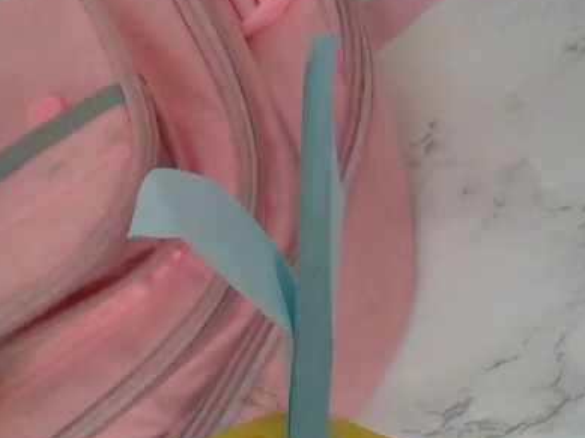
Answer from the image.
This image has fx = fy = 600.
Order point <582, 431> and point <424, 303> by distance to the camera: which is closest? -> Pretty sure it's point <582, 431>.
